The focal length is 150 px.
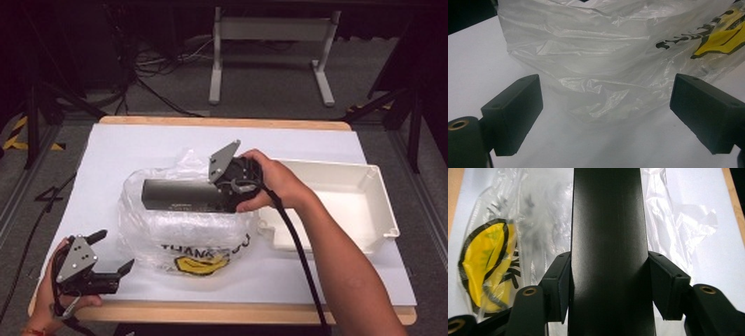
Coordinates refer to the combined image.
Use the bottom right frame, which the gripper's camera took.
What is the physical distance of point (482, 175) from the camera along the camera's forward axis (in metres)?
0.227

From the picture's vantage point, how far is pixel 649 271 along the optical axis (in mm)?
89

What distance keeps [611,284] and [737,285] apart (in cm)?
33.5

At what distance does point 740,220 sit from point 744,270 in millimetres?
115

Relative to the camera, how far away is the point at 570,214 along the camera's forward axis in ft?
0.766

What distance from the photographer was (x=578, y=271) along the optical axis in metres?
0.088

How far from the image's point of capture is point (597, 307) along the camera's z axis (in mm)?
82

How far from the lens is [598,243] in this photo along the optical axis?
0.092 m

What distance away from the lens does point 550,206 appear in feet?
0.737

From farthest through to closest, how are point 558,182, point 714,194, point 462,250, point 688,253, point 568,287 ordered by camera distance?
point 714,194 > point 688,253 > point 558,182 > point 462,250 > point 568,287

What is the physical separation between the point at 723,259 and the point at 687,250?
3.34 inches

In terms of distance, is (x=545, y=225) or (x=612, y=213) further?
(x=545, y=225)

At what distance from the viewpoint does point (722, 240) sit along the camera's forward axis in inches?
12.14

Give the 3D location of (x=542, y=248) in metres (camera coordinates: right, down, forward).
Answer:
(-0.075, -0.004, 0.211)

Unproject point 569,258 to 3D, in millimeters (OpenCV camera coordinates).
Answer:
(-16, 4, 92)

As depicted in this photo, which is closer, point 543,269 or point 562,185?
point 543,269

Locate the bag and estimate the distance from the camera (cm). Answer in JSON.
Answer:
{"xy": [535, 213], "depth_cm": 20.8}

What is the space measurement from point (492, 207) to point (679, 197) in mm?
326
